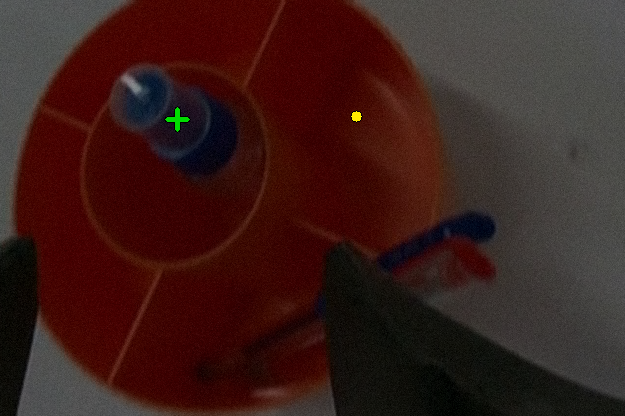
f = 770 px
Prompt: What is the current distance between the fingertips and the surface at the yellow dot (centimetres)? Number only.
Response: 16.9

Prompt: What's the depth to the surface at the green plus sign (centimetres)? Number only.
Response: 19.4

